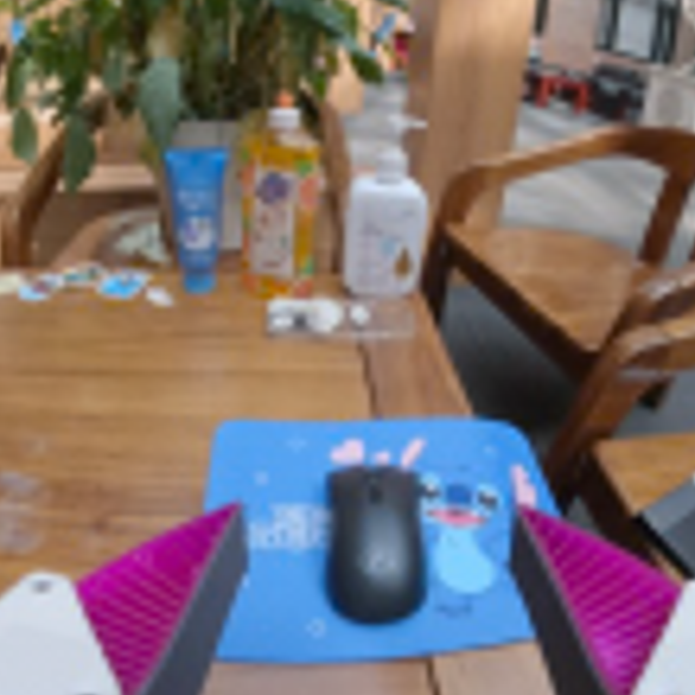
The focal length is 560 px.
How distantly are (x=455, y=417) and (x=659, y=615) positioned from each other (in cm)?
37.6

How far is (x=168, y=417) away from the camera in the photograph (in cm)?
43.8

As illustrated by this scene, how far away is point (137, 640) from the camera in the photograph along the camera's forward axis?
0.087 m

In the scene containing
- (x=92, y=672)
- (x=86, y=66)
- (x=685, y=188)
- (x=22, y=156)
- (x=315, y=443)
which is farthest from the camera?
(x=685, y=188)

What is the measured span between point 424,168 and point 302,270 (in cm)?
118.5

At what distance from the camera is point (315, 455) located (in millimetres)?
414

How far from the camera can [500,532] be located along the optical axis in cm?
35.7

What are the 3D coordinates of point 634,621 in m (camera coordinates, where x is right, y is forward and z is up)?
(0.054, 0.088, -0.054)

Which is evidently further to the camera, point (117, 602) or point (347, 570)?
point (347, 570)

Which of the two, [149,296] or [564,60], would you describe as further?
[564,60]

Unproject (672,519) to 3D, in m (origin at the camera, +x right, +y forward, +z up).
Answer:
(0.370, 0.542, -0.205)

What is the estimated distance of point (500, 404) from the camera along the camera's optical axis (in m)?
1.330

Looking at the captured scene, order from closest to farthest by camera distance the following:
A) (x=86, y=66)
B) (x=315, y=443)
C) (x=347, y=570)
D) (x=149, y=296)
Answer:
1. (x=347, y=570)
2. (x=315, y=443)
3. (x=149, y=296)
4. (x=86, y=66)

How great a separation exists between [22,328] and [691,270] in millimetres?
954

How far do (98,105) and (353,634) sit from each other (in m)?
0.927

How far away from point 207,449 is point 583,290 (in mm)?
907

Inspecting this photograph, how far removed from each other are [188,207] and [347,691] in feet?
1.580

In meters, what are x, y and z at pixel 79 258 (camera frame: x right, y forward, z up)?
(-0.549, 1.037, 0.174)

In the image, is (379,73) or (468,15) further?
(468,15)

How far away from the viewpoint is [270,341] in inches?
21.43

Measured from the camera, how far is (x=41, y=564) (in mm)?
302

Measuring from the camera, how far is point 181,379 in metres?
0.479

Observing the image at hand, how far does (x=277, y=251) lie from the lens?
23.08 inches
